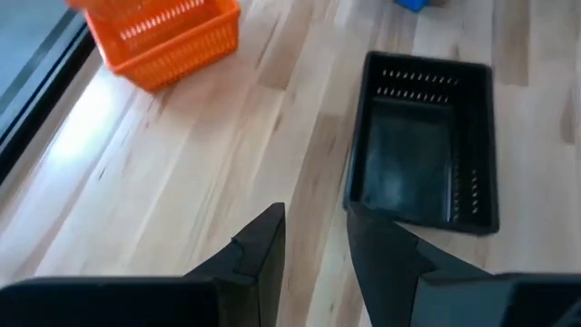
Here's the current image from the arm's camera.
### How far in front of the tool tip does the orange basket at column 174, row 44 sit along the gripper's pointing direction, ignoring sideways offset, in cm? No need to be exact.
Approx. 24 centimetres.

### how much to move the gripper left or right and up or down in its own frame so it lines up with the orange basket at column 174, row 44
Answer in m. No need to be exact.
0.14 metres to the left, then 0.07 metres up.

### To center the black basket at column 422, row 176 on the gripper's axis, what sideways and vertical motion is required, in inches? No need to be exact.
5 inches to the right, then 2 inches down.

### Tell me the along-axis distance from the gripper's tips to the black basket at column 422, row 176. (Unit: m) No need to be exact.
Approx. 0.18 metres.

